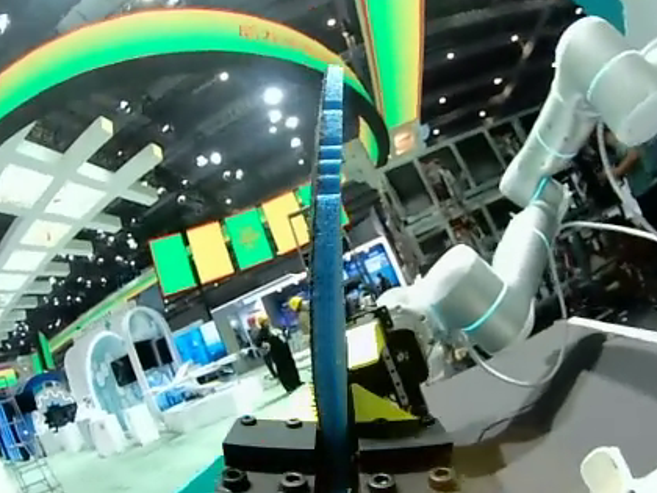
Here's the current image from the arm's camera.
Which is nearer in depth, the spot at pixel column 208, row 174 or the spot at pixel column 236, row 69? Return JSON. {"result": "spot at pixel column 236, row 69"}
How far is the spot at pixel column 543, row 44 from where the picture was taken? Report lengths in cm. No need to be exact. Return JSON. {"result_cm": 471}
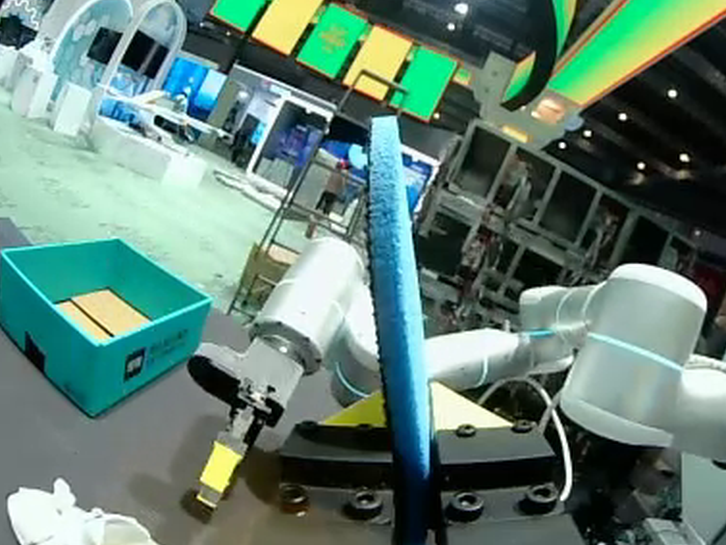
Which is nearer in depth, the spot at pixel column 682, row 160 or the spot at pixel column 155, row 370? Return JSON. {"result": "spot at pixel column 155, row 370"}
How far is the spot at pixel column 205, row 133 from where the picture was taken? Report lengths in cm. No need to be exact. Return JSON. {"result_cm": 651}
